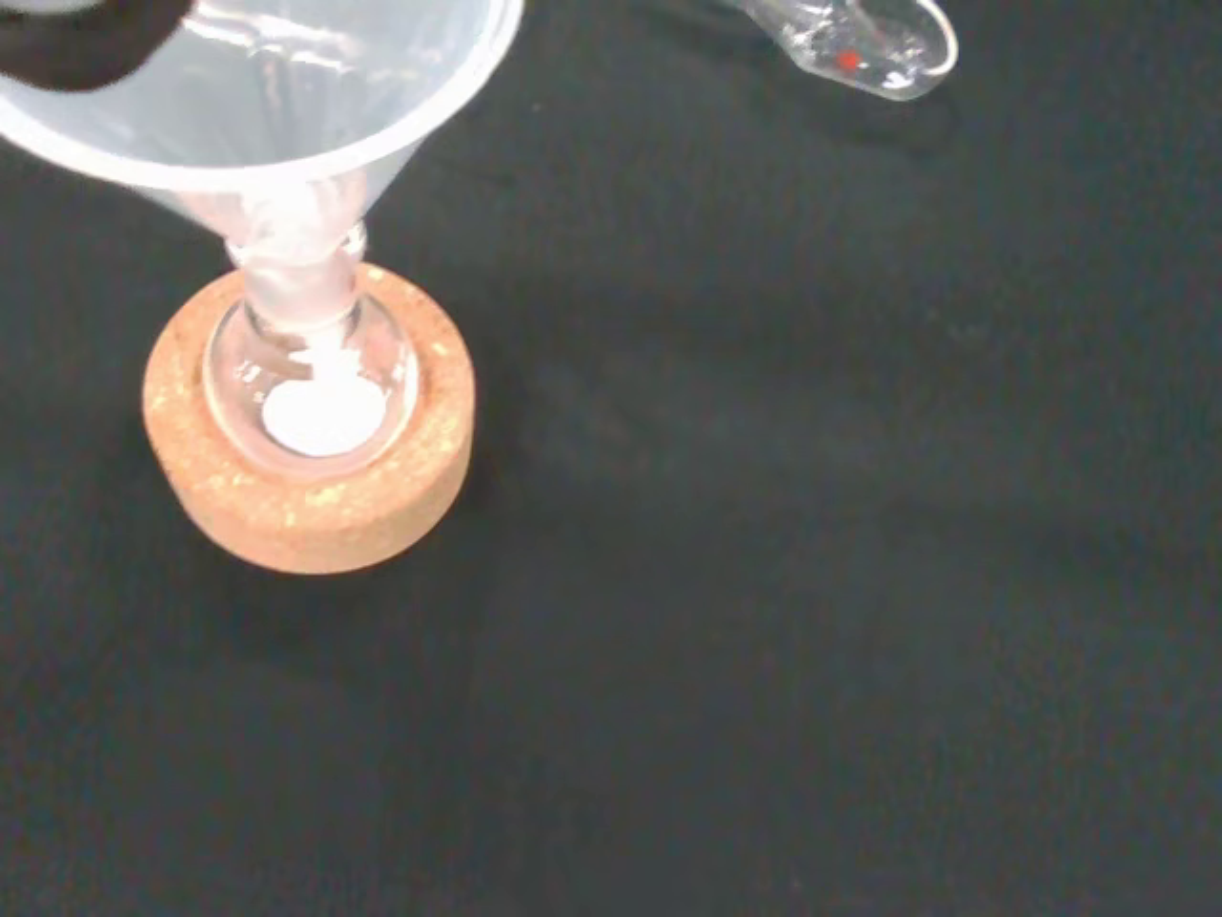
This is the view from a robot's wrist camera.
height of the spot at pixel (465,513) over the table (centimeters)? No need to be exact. 0 cm
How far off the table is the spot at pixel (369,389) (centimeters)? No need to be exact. 4 cm
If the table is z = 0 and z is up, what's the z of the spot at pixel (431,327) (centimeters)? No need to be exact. 3 cm
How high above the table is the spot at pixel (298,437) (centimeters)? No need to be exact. 3 cm
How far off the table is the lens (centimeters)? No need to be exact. 29 cm
